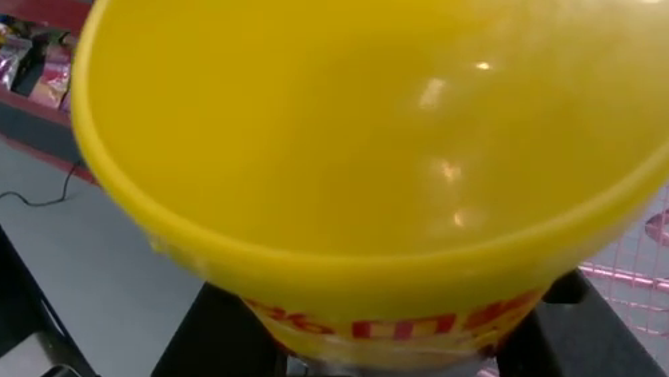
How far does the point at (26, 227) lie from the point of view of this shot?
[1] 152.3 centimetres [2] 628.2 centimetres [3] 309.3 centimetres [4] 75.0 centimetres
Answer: [1]
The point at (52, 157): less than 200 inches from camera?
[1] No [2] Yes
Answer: [2]
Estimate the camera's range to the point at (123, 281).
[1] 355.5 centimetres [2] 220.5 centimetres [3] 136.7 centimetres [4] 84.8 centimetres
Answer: [3]
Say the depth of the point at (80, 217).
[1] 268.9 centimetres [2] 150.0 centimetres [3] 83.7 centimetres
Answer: [2]
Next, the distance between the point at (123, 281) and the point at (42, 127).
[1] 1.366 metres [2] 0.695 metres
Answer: [2]
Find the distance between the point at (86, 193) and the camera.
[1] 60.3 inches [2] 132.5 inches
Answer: [1]
